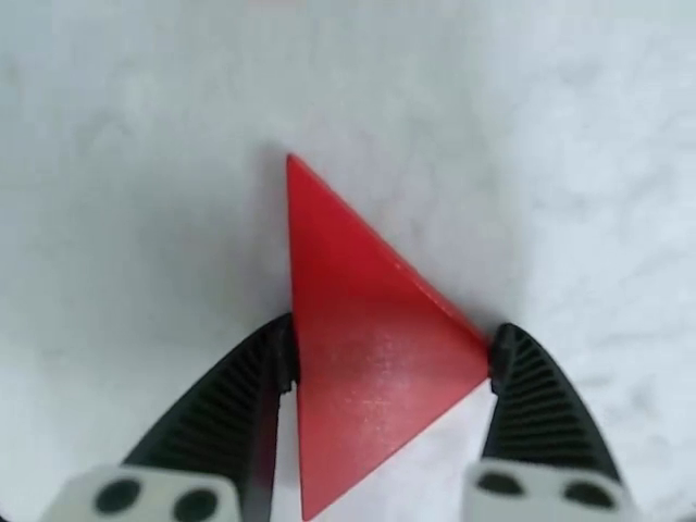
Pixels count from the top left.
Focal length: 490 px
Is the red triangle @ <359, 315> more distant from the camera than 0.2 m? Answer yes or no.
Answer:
no
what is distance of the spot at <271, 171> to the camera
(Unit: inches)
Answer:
4.3 in
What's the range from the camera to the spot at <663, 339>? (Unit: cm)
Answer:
12.7 cm
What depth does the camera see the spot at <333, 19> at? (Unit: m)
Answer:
0.096 m
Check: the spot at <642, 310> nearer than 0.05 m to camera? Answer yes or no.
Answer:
no
